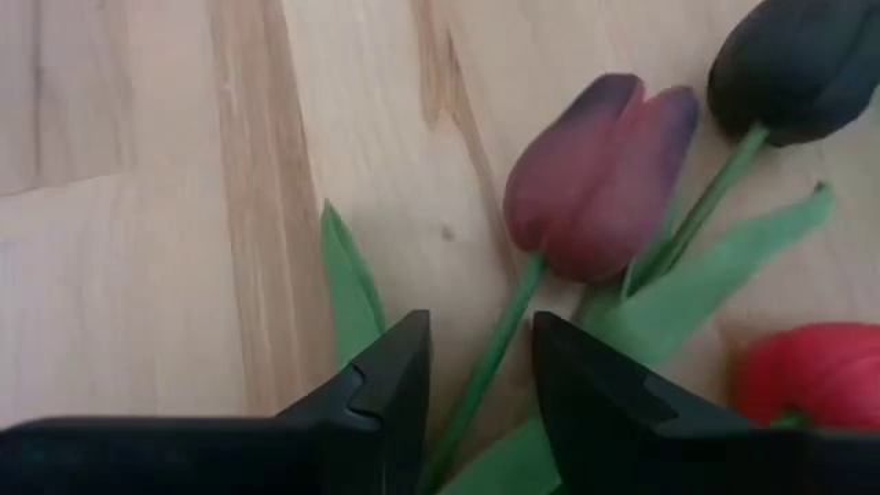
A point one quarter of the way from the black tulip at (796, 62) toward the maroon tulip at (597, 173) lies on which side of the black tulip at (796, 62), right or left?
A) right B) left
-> B)
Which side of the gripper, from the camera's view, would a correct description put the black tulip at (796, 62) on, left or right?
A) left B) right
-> B)
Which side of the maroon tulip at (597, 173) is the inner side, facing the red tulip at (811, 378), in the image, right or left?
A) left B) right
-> B)
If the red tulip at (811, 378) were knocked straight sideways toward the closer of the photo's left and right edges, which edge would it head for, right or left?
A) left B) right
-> B)
